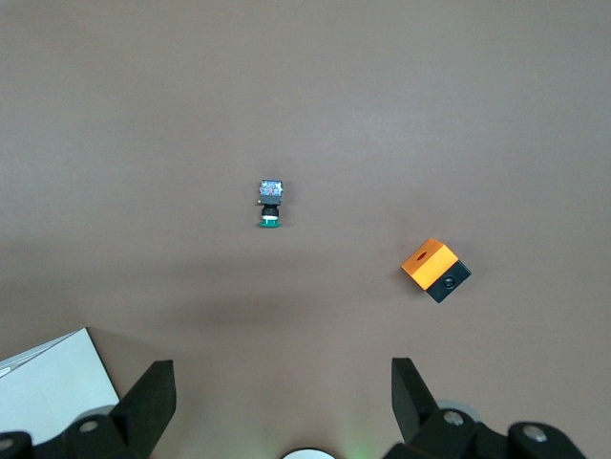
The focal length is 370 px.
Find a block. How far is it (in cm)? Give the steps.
Pixel: (433, 265)
Endpoints: (418, 251), (455, 288)
Size in the image = sqrt((455 - 418)^2 + (288 - 251)^2) = 52 px
True size ≈ 8.4 cm
Distance from the camera = focal length * true size / size in the image = 370 * 8.4 / 52 = 59.8 cm
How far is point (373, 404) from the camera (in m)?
0.690
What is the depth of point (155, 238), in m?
0.663
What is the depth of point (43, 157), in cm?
65.1
